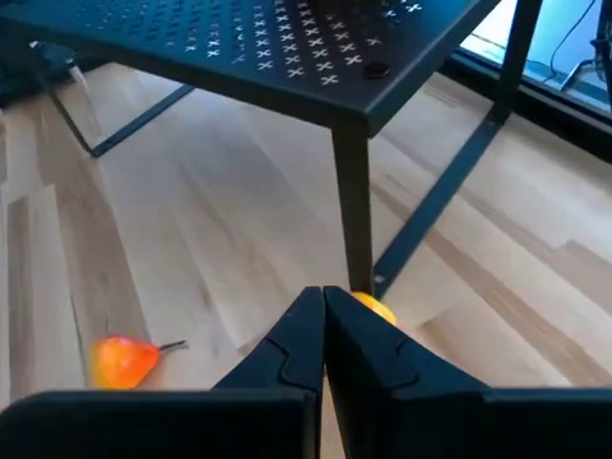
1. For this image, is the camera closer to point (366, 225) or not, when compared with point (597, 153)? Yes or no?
yes
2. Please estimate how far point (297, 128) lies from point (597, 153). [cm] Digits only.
22.6
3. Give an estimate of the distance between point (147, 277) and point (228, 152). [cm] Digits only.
13.6
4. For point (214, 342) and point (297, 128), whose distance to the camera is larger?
point (297, 128)
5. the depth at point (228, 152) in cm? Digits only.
36.3
